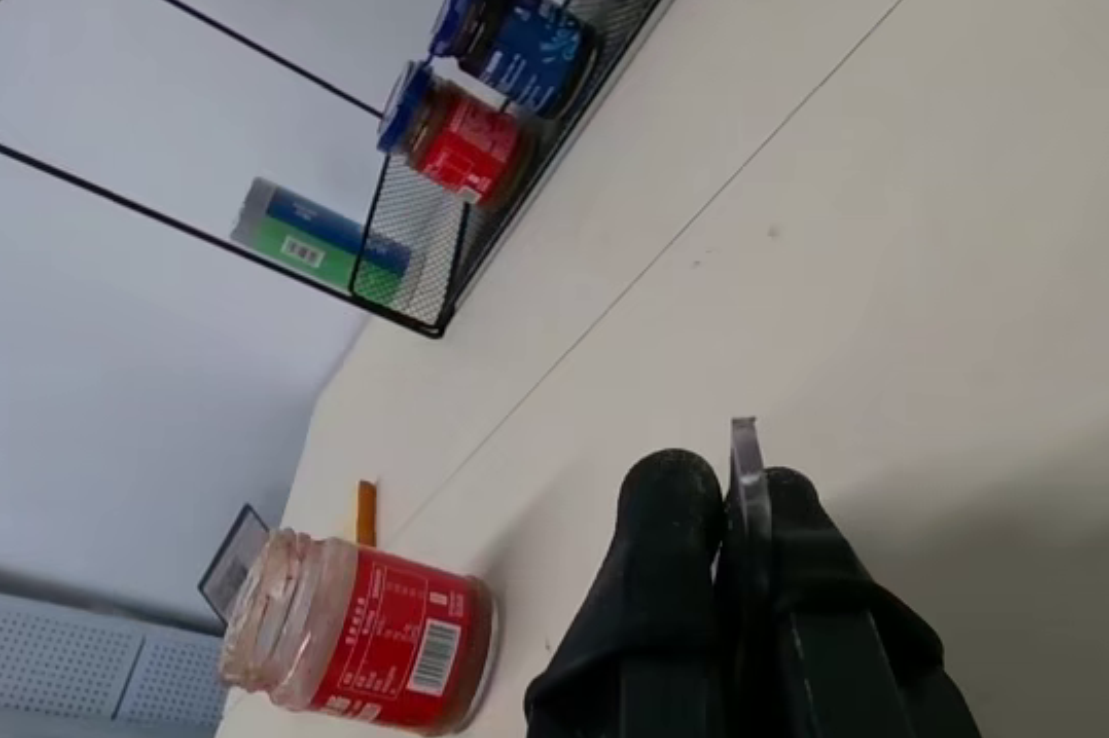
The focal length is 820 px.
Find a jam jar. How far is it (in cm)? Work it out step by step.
Pixel: (348, 632)
Edges: (339, 714), (385, 554)
Apparent size = √((385 - 339)² + (714 - 554)²) = 166 px
Real size ≈ 5.4 cm
Depth = focal length · real size / apparent size = 820 · 5.4 / 166 = 26.7 cm
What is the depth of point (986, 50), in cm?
17.5
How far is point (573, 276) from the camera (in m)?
0.355
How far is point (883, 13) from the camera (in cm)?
21.6
